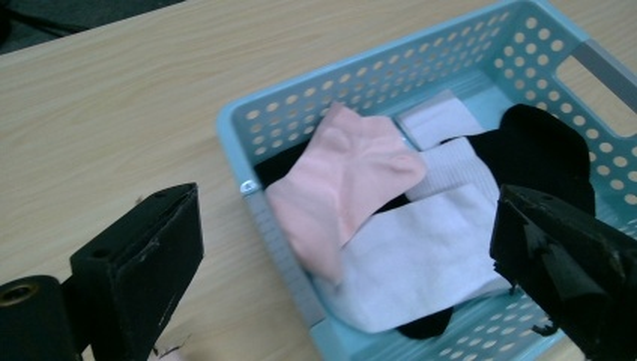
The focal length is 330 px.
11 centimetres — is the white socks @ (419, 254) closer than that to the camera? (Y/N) N
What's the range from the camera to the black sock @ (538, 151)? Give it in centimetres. 28.9 centimetres
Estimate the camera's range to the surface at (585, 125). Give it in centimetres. 27.8 centimetres
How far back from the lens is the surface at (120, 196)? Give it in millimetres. 273 millimetres
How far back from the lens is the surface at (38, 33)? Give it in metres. 1.190 metres
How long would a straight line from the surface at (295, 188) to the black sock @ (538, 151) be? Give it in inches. 8.7 inches
